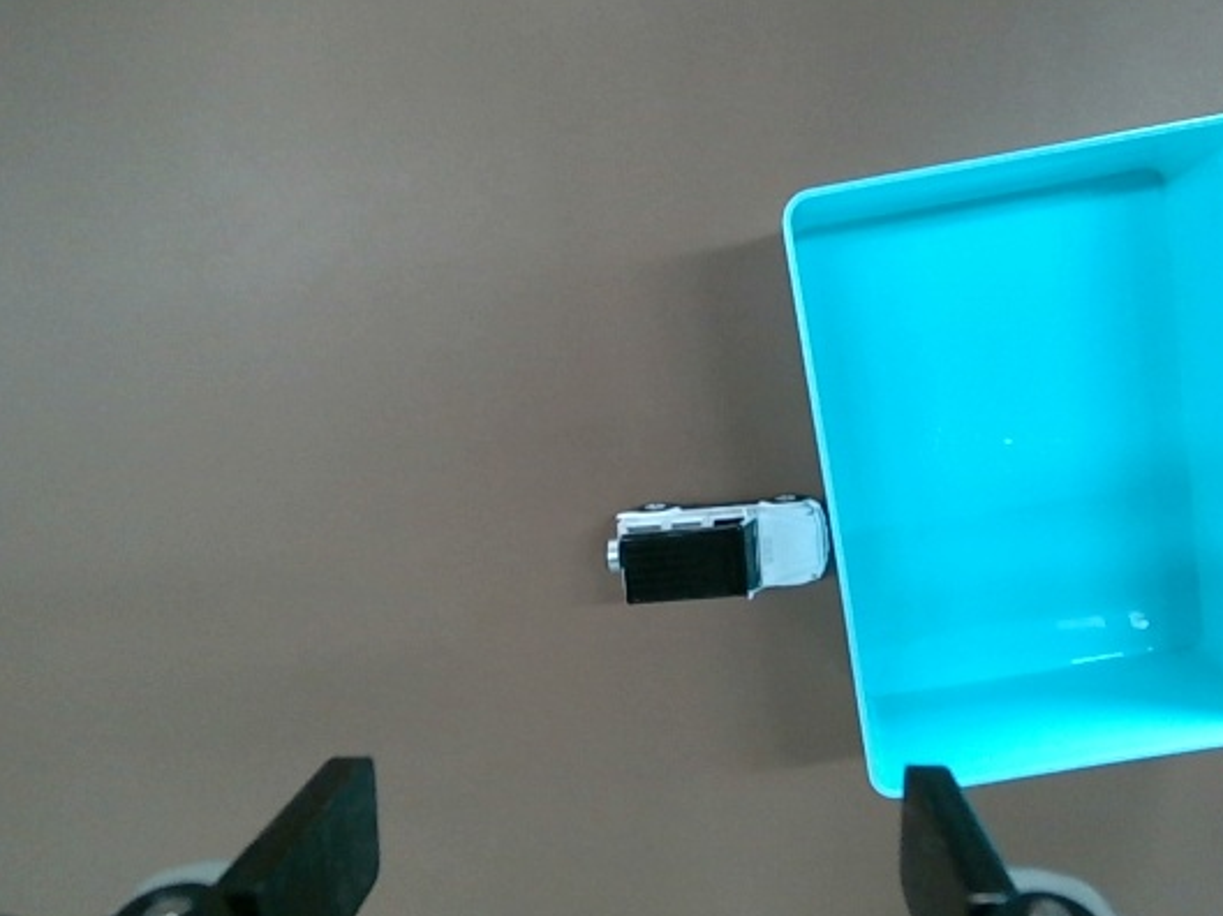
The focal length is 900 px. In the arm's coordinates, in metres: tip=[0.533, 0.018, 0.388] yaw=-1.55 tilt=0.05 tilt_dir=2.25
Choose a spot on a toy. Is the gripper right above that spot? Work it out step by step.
Toy: pixel (713, 551)
Spot straight below the gripper: (705, 460)
Gap right in the image ≈ 0.006 m
Gap up in the image ≈ -0.045 m
Image right, in the arm's axes = (cos(yaw), sin(yaw)) = (cos(-1.55), sin(-1.55)) = (0.021, -1.000)
Image up, in the arm's axes = (-sin(yaw), cos(yaw)) = (1.000, 0.021)
Move = gap right × image right + gap up × image up = 0.006 × (0.021, -1.000) + (-0.045) × (1.000, 0.021) = (-0.045, -0.007) m
Goal = tip + move = (0.533, 0.018) + (-0.045, -0.007) = (0.488, 0.011) m
Length of the move = √((-0.045)² + (-0.007)²) = 0.046 m
Lined up (within 0.02 m)? 0.046 ≥ 0.02, so no
